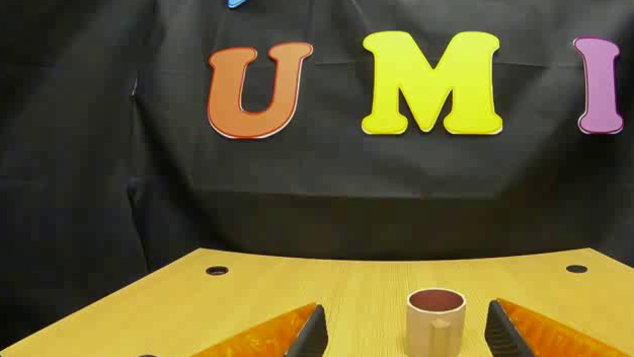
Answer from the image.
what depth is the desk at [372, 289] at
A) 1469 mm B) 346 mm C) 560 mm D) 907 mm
C

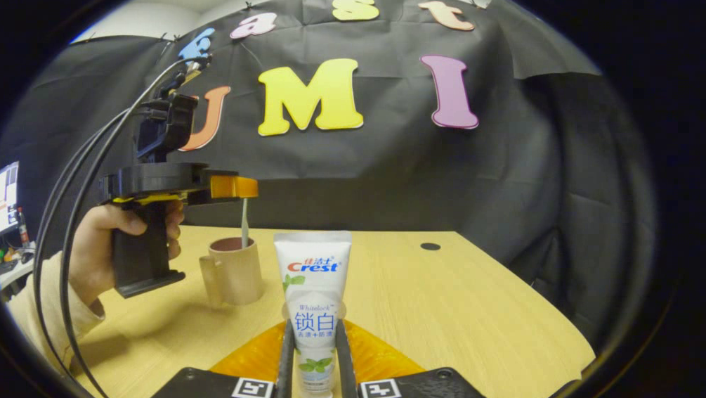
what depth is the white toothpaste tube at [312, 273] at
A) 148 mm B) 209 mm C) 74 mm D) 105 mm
D

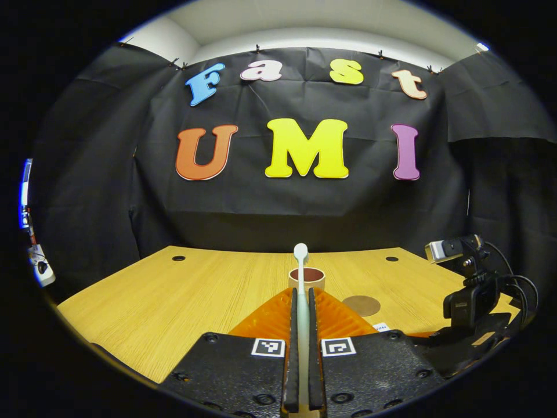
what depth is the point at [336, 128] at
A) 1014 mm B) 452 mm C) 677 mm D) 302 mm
C

